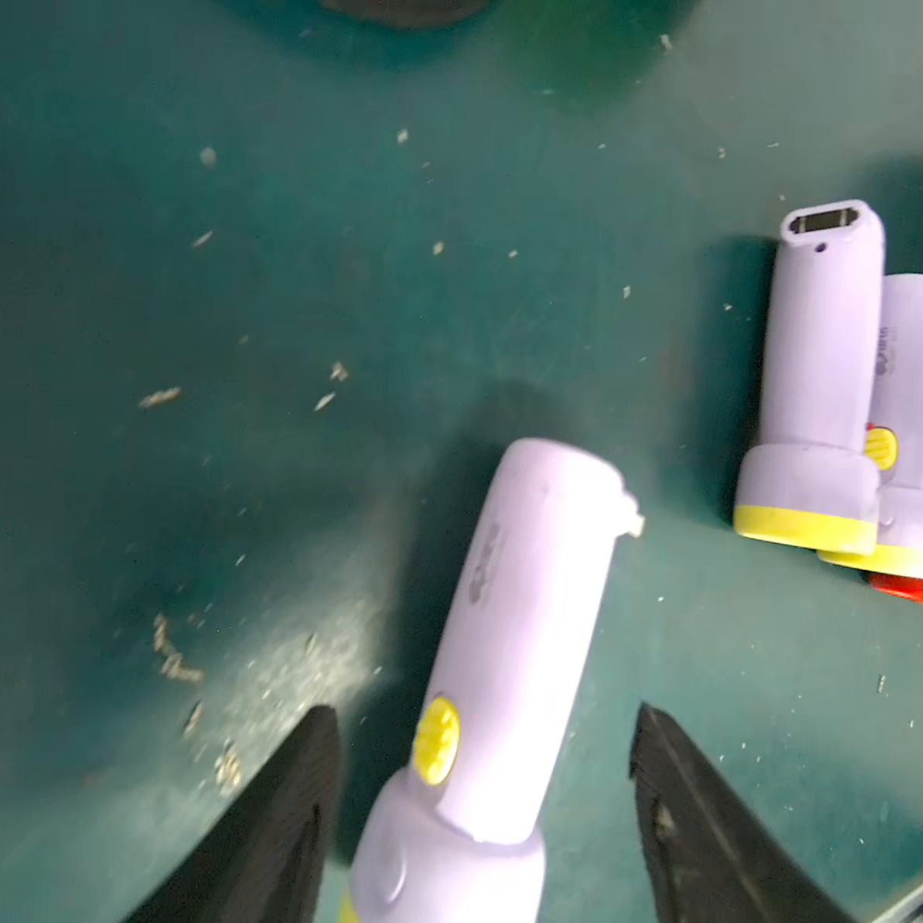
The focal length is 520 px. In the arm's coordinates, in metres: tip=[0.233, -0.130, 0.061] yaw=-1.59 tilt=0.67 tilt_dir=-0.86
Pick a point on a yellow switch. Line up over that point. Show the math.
Yellow switch: at (435, 739)
Where the gripper would land: (389, 639)
Error right in the picture: about 0.003 m
Error up in the picture: about -0.016 m
Picture right, in the arm's axes = (cos(yaw), sin(yaw)) = (cos(-1.59), sin(-1.59)) = (-0.019, -1.000)
Picture up, in the arm's axes = (-sin(yaw), cos(yaw)) = (1.000, -0.019)
Move = error right * picture right + error up * picture up = 0.003 * (-0.019, -1.000) + (-0.016) * (1.000, -0.019) = (-0.016, -0.003) m
New position = tip + move = (0.233, -0.130) + (-0.016, -0.003) = (0.217, -0.133) m
Length of the move = sqrt((-0.016)^2 + (-0.003)^2) = 0.016 m
Lined up already (within 0.02 m)? 0.016 < 0.02, so yes
